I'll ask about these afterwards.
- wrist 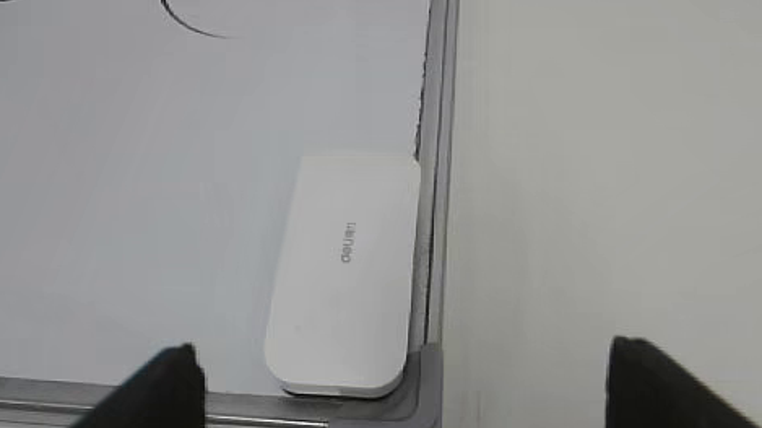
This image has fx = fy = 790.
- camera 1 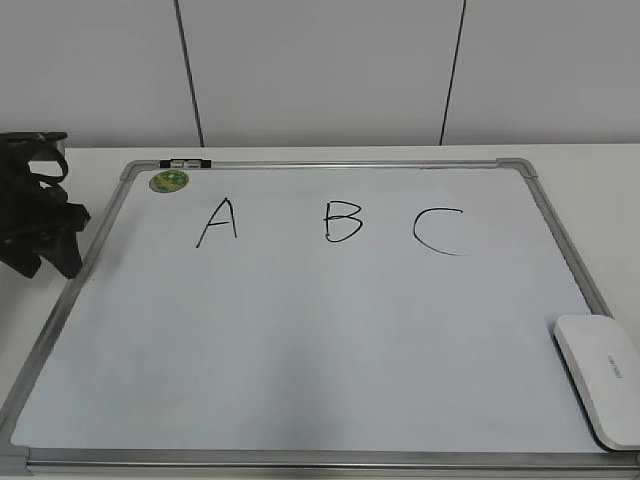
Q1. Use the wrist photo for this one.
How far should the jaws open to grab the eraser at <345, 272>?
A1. approx. 6.6 centimeters

